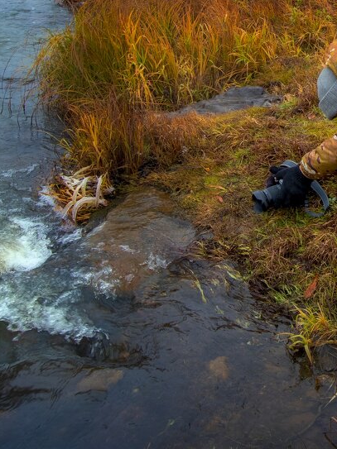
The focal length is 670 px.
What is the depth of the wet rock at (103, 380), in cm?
279.3
